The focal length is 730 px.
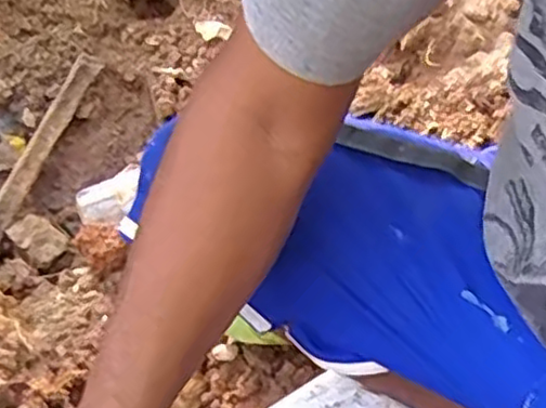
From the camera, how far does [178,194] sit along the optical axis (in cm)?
41.6

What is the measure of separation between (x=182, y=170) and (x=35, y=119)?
1.915 ft

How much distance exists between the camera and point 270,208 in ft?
1.38

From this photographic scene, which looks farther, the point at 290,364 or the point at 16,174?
the point at 16,174

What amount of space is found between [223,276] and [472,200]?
19.5 centimetres

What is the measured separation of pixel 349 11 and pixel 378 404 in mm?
385

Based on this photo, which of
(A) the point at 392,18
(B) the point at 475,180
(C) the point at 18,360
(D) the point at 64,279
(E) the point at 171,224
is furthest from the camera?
(D) the point at 64,279

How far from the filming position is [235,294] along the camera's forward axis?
0.45m

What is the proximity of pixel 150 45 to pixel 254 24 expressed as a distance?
70.2 cm

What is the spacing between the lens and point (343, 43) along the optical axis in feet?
1.14

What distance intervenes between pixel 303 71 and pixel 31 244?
59.3 centimetres

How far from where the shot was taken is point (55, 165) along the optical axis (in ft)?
3.14

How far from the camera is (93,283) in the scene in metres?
0.85

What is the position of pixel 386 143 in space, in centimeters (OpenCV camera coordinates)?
(8.5, -4.6, 54.5)

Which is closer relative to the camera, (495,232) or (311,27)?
(311,27)

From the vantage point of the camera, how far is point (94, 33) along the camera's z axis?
100.9 centimetres

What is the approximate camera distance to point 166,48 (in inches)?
40.76

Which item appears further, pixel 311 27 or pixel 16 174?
pixel 16 174

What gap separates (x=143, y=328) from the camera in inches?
17.08

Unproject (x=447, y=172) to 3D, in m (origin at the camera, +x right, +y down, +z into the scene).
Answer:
(0.126, -0.023, 0.521)

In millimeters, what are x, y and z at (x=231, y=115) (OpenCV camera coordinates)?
(-23, -49, 399)

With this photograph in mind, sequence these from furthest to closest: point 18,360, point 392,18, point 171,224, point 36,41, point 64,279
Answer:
point 36,41
point 64,279
point 18,360
point 171,224
point 392,18

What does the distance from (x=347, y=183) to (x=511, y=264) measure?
15.1 cm
